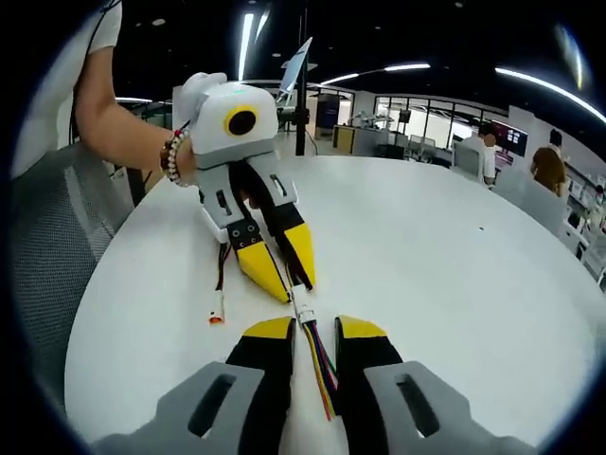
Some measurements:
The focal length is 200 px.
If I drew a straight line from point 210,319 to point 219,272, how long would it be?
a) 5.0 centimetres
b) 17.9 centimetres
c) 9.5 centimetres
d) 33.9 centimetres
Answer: a
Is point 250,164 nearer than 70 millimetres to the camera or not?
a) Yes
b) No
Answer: b
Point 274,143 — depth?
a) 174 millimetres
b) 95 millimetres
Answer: a
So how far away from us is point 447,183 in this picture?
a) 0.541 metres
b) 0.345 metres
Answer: a
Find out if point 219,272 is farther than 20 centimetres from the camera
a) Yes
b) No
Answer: b
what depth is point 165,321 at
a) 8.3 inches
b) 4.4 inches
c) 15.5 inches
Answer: b
